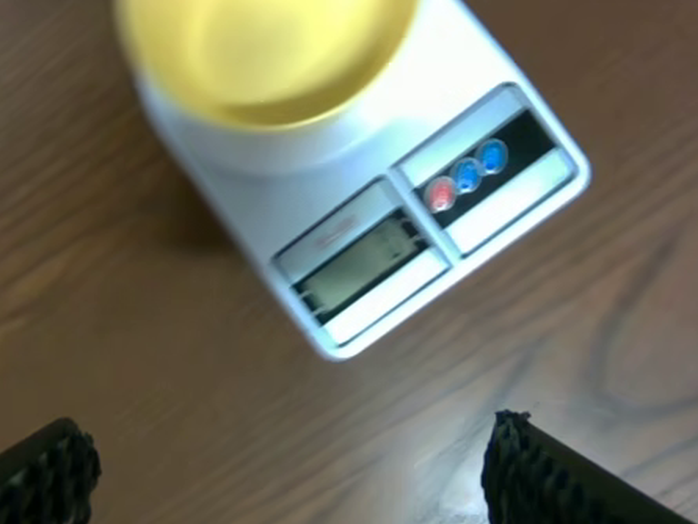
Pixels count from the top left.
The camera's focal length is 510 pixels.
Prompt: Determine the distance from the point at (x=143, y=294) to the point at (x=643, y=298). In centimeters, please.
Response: That's roughly 25.1 centimeters.

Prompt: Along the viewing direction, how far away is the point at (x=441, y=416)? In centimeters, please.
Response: The depth is 25.7 centimeters.

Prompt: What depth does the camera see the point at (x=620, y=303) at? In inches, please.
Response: Somewhere near 10.2 inches.

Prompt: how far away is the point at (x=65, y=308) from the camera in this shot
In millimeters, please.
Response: It's about 267 millimeters away.

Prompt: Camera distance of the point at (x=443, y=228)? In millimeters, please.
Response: Depth: 247 millimeters.

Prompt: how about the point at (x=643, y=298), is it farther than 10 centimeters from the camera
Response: Yes

